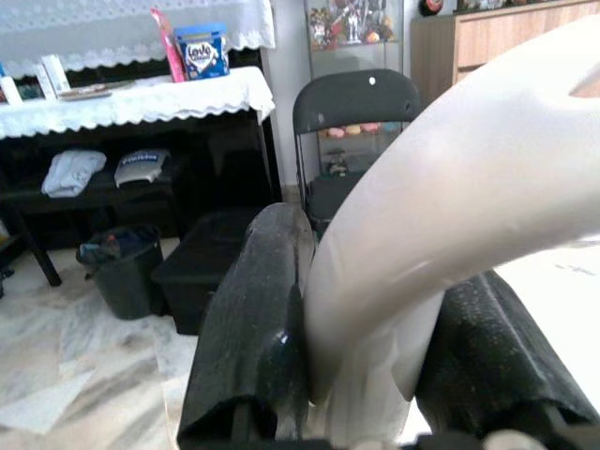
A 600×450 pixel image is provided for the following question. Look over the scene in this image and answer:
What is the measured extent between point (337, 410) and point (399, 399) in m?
0.012

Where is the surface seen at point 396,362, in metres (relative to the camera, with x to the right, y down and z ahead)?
(0.017, 0.025, 0.064)

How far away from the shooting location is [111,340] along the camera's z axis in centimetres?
118.0

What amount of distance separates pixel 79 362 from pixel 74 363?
1.3 centimetres

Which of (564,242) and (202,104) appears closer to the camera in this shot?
(564,242)

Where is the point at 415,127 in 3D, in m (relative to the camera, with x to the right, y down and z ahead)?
(0.025, -0.019, 0.079)

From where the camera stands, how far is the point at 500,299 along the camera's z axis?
0.218ft

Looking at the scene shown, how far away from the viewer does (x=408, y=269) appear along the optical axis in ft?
0.223

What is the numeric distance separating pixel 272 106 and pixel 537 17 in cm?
90.2

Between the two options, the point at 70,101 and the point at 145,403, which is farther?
the point at 70,101

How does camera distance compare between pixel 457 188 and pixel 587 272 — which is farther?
pixel 587 272

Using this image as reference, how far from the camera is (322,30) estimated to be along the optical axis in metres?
1.440

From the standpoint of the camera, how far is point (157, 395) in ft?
3.253

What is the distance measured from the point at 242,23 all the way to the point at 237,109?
330 millimetres

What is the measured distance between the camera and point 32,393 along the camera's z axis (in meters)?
1.041

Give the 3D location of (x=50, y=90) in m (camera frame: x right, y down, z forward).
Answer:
(-0.869, -0.446, 1.312)

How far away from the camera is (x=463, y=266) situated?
6.6 centimetres

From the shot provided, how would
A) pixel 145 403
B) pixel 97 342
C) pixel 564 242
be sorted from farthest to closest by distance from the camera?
pixel 97 342 → pixel 145 403 → pixel 564 242

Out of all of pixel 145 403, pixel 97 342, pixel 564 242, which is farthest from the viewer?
pixel 97 342

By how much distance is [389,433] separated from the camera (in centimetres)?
7.2

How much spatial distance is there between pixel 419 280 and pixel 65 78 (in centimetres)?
160.5

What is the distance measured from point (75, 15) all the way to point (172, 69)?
17.44 inches

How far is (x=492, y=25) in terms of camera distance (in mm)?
1222
